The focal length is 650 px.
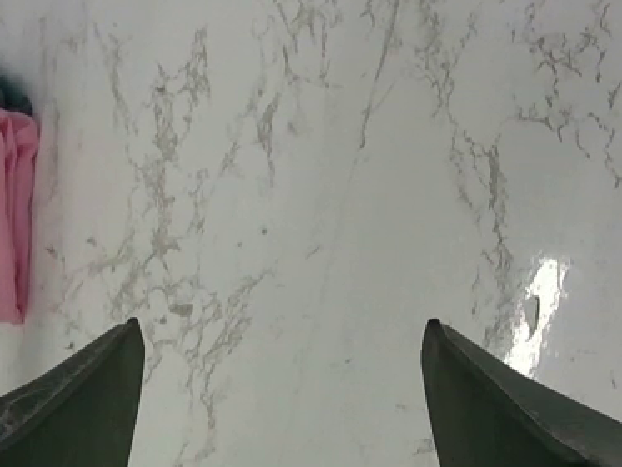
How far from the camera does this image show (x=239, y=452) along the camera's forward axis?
390 millimetres

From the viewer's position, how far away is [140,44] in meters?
0.48

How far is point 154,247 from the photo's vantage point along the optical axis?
457 millimetres

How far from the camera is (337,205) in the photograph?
1.144 ft

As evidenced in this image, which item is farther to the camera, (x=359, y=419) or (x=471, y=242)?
(x=359, y=419)

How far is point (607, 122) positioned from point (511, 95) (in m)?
0.04

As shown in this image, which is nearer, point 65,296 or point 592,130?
point 592,130

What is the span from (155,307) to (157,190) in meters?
0.08

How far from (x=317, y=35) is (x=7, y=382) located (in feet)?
1.49

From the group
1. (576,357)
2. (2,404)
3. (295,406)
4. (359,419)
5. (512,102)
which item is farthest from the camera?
(295,406)

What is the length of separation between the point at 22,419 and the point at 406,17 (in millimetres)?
285

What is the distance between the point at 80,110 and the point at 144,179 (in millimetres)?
113

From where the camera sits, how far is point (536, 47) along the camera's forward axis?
0.28 metres

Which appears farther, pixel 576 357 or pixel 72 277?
pixel 72 277

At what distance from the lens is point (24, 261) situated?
58.4 cm

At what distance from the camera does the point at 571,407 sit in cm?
9.6

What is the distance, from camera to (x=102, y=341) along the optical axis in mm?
132

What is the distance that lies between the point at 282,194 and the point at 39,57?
0.34 m

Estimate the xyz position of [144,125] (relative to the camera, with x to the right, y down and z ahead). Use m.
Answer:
(-0.121, -0.078, 0.471)

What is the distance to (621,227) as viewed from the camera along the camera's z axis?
25.6 cm

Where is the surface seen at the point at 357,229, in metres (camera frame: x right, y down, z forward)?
(0.024, -0.002, 0.339)

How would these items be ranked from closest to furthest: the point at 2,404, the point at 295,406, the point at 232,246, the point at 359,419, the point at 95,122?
the point at 2,404
the point at 359,419
the point at 295,406
the point at 232,246
the point at 95,122

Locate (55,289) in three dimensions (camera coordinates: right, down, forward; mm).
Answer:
(-218, 48, 548)
